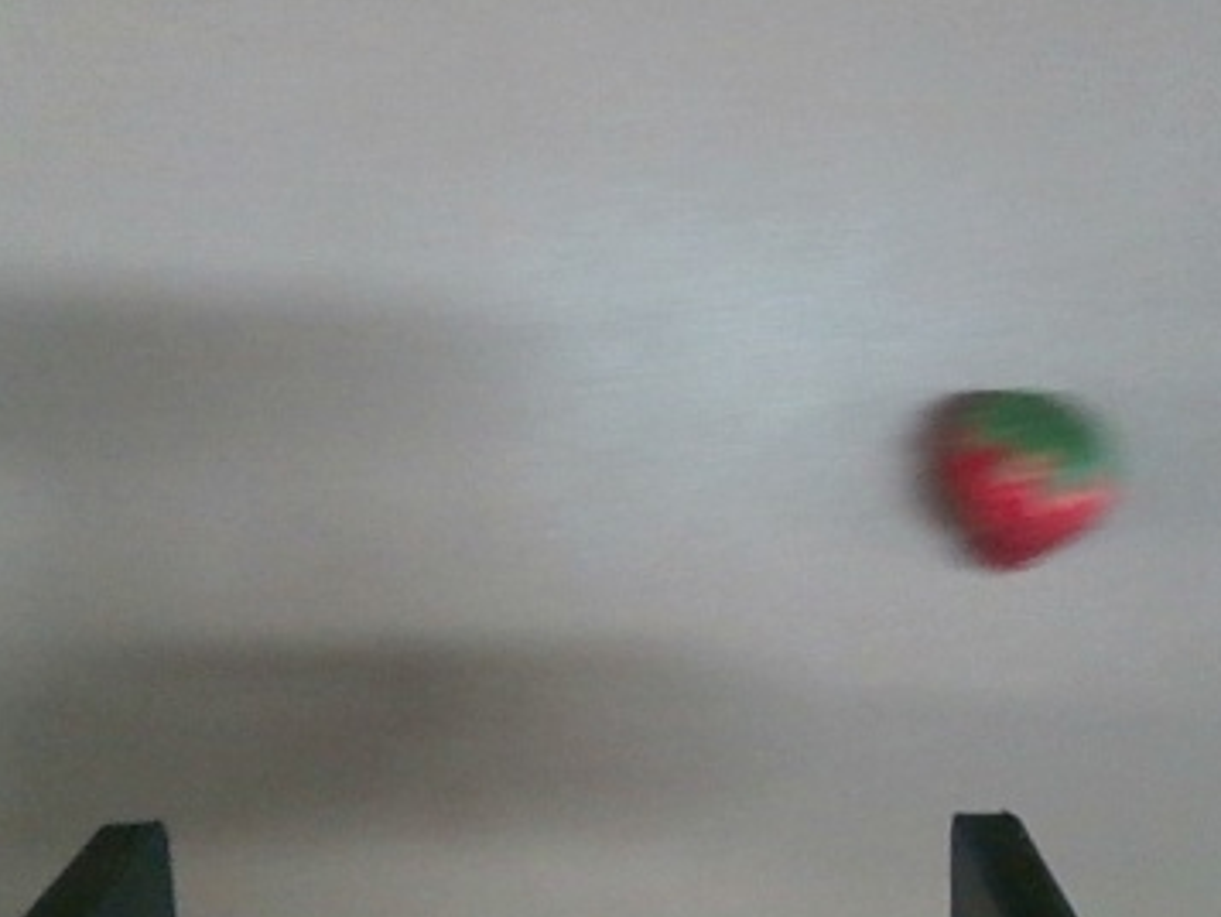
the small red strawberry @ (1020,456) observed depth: 26 centimeters.
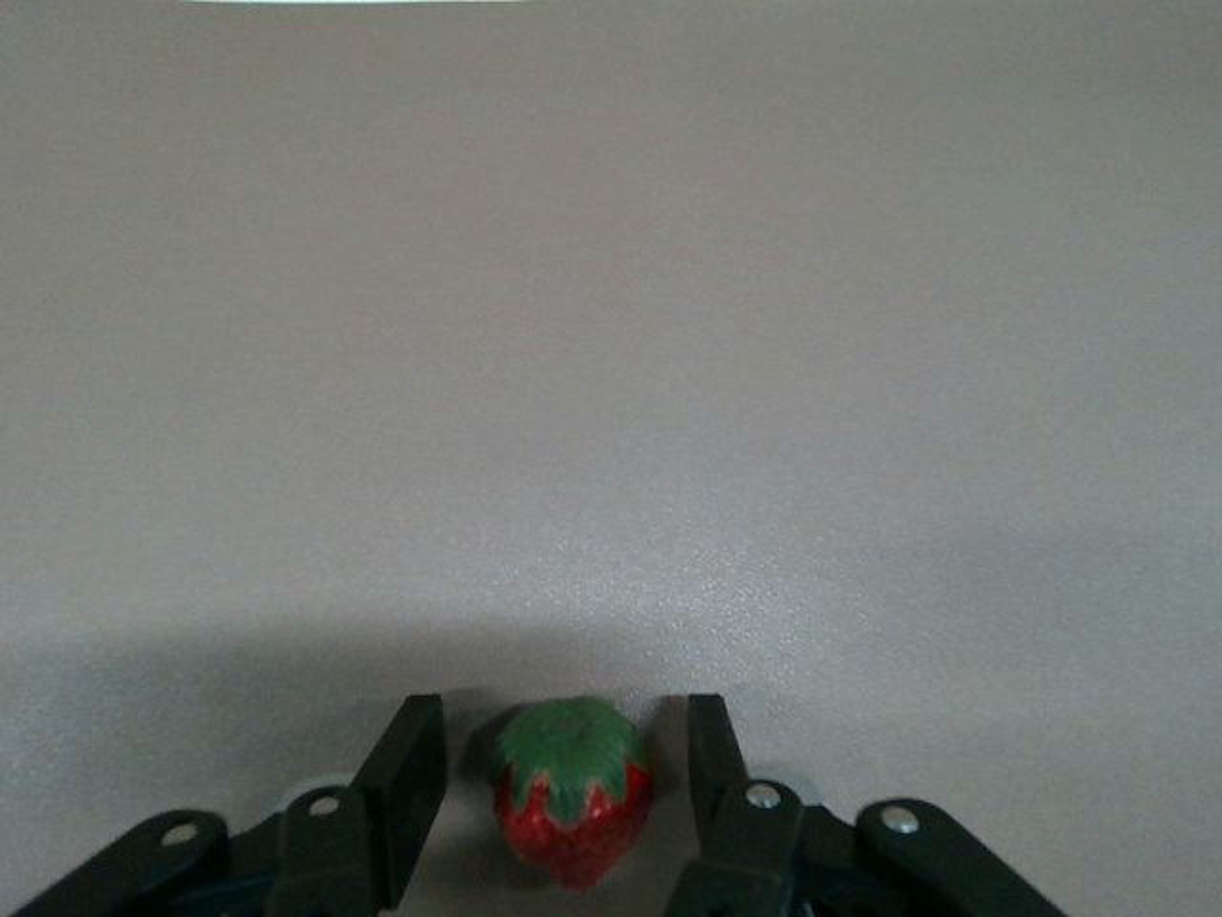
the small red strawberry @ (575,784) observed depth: 13 centimeters.
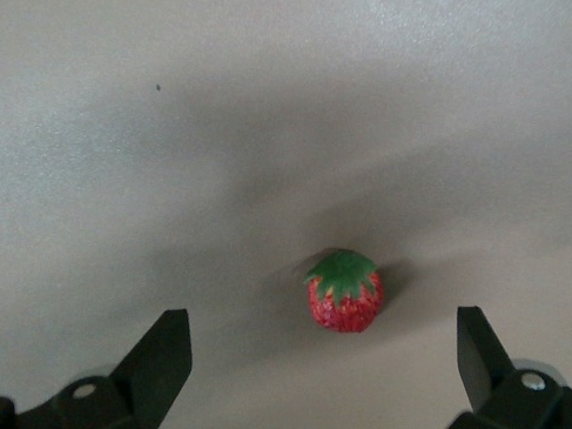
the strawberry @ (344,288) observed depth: 18 centimeters.
